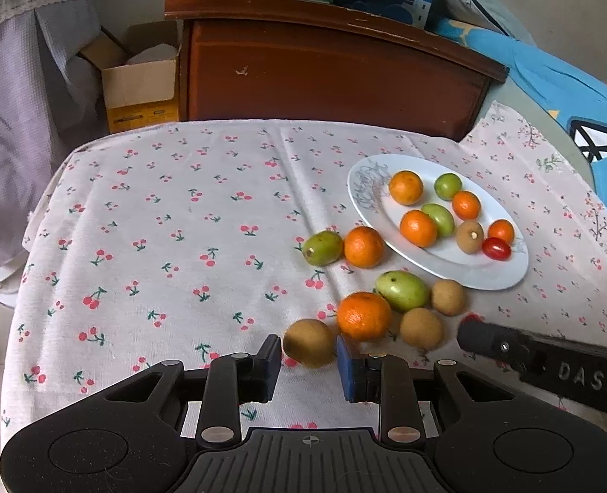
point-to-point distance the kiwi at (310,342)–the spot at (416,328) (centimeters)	6.9
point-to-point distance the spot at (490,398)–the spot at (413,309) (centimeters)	12.2
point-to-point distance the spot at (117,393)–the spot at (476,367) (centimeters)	21.2
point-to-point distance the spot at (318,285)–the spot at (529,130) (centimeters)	40.4
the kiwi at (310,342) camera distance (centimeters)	16.2
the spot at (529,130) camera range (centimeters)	36.0
